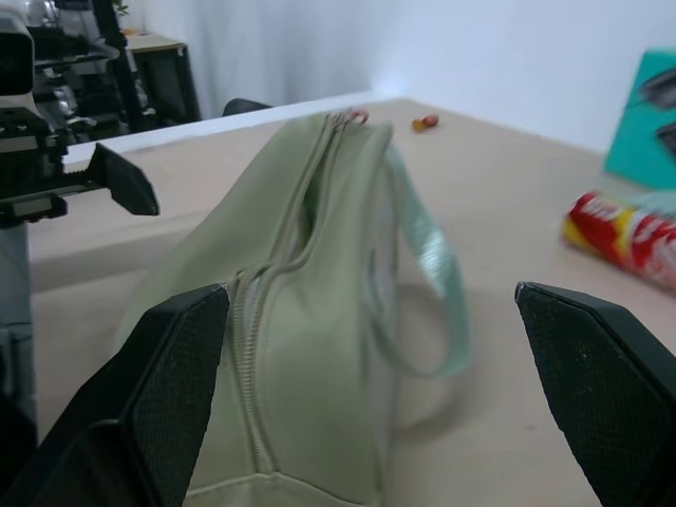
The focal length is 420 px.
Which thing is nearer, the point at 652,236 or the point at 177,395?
the point at 177,395

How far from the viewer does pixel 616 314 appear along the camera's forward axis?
2.92 inches

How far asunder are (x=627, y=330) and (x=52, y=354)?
35.9cm

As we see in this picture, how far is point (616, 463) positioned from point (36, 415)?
1.031ft

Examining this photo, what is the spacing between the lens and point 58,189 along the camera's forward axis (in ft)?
0.844

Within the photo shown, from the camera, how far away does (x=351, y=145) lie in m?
0.222

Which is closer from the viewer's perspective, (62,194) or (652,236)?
(62,194)

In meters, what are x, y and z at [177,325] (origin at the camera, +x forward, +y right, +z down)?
(0.073, -0.027, 0.013)

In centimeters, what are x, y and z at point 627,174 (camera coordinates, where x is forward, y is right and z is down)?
(53.0, 37.9, -10.1)

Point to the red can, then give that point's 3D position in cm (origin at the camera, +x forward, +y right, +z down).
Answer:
(624, 236), at (34.7, 24.6, -1.5)

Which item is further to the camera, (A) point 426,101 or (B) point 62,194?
(A) point 426,101

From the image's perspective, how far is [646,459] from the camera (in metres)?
0.061

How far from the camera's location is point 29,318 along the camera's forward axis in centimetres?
34.4

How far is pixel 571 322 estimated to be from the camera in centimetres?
7.9

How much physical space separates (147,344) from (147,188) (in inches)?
8.71

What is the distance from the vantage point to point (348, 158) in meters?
0.217

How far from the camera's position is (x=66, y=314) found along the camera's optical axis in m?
0.347

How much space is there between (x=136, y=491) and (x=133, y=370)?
0.017 meters
